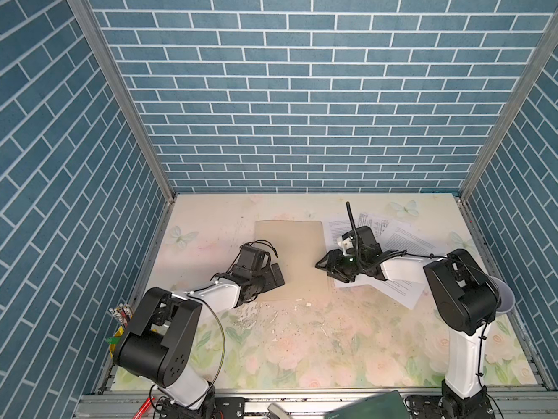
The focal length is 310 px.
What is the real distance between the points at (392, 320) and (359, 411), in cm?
26.7
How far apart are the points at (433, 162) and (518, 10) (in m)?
0.495
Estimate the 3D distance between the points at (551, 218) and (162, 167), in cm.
127.1
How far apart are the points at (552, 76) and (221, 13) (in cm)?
90.2
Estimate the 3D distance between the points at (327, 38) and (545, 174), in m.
0.707
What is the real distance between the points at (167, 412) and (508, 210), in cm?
115.5
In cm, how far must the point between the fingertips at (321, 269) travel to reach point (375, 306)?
19.9
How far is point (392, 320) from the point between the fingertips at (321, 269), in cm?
26.1
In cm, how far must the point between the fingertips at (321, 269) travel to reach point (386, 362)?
32.2
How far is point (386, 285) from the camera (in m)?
0.982
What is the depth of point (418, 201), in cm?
124.4
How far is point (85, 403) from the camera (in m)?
0.785
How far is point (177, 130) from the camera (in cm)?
105.7
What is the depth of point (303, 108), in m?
0.989
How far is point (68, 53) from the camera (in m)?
0.742
